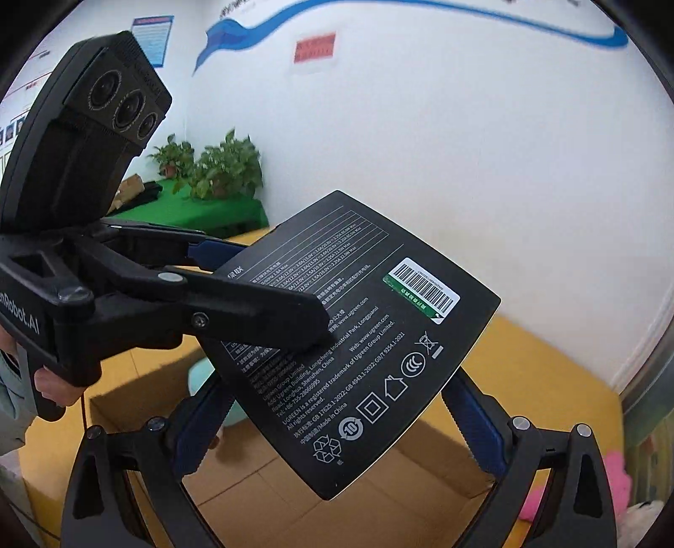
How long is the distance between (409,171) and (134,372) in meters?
0.847

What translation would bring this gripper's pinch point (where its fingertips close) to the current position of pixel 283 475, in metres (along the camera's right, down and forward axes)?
(-0.072, 0.206, 0.148)

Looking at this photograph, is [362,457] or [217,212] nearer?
[362,457]

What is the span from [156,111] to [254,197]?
127.9 cm

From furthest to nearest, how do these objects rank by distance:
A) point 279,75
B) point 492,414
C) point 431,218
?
1. point 279,75
2. point 431,218
3. point 492,414

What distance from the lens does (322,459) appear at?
0.075 metres

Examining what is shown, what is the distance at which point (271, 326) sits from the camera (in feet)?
0.262

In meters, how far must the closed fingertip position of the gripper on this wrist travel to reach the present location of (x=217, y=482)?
0.291

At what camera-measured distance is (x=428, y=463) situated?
295 millimetres

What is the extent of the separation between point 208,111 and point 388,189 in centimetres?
149.9

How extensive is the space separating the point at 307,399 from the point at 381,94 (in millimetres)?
863

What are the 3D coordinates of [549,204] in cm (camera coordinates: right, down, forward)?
(52.8, -22.0, 45.6)

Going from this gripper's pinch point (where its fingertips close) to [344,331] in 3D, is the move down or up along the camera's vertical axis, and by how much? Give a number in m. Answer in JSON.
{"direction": "up", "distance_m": 0.022}

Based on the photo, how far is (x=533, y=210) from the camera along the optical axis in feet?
1.619

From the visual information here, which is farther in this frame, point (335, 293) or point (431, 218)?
point (431, 218)

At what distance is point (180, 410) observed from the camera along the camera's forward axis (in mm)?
72

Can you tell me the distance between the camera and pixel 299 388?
87 millimetres

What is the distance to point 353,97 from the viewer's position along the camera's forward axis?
687 millimetres

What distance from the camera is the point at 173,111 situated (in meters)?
1.491

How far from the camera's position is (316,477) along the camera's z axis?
72mm

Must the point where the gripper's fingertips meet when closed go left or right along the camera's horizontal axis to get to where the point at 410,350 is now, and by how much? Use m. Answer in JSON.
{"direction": "right", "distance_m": 0.026}

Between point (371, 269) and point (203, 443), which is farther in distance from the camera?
point (371, 269)

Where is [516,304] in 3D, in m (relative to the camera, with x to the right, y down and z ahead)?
(0.512, 0.033, 0.612)

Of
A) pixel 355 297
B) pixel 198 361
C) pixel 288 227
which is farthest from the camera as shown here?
pixel 198 361

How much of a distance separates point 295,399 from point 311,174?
1.004 meters

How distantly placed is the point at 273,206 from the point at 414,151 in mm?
756

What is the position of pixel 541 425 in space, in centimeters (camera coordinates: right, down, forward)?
(41.3, 26.8, 35.0)
